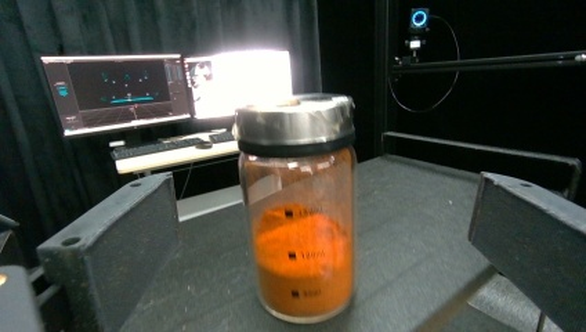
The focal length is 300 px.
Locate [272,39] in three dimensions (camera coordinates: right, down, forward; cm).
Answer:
(-13.1, -89.9, 212.5)

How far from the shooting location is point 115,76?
1.55 meters

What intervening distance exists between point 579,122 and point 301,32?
177.0cm

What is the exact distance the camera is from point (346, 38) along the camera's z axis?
1396 millimetres

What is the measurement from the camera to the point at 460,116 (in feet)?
3.91

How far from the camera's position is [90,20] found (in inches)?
63.31

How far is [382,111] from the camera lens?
1.40m

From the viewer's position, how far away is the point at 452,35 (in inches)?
46.99

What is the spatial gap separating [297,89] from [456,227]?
7.054 ft

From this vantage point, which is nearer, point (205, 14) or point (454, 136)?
point (454, 136)

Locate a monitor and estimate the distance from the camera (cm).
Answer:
(238, 83), 187.4 cm

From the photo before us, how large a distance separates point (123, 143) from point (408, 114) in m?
1.52

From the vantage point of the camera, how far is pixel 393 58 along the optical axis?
4.331 ft

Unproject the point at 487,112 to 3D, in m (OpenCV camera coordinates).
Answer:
(0.730, -0.198, 1.108)

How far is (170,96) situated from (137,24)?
18.06 inches

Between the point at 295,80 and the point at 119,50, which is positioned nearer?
the point at 119,50

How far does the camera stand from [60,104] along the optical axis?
1428 mm

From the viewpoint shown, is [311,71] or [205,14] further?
[311,71]
